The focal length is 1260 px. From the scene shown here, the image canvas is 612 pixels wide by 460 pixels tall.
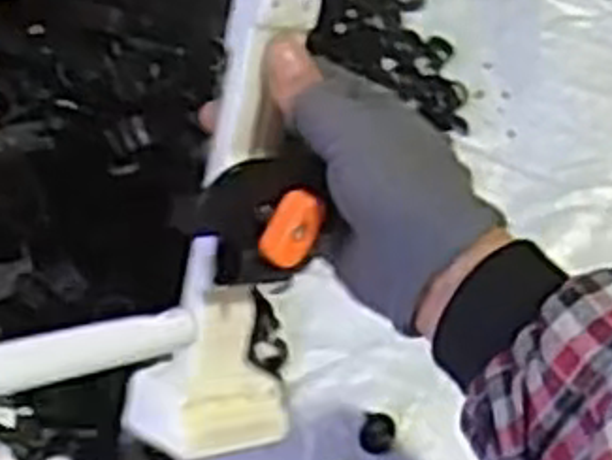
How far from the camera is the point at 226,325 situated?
1.816 feet

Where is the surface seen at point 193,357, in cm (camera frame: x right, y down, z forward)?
(-4.8, 5.5, 54.7)

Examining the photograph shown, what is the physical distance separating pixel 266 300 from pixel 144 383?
0.14m

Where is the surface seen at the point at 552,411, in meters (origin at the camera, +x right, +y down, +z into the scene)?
(0.085, 0.063, 0.427)

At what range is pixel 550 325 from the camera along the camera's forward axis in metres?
0.43

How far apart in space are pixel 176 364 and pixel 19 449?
13.9 centimetres

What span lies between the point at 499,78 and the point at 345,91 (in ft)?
0.84

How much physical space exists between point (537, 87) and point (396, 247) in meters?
0.29

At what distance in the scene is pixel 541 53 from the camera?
2.501ft

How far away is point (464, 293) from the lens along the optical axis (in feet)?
1.59

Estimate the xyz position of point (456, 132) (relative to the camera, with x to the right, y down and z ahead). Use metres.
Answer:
(0.089, -0.057, 0.734)

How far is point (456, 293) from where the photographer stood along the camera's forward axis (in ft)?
1.57

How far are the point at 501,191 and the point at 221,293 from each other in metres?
0.23

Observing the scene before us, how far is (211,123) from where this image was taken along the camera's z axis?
0.53 m

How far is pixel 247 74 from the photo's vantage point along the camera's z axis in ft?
1.69

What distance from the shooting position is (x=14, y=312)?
64.8 cm

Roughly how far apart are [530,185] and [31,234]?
279 mm

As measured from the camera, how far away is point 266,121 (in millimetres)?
527
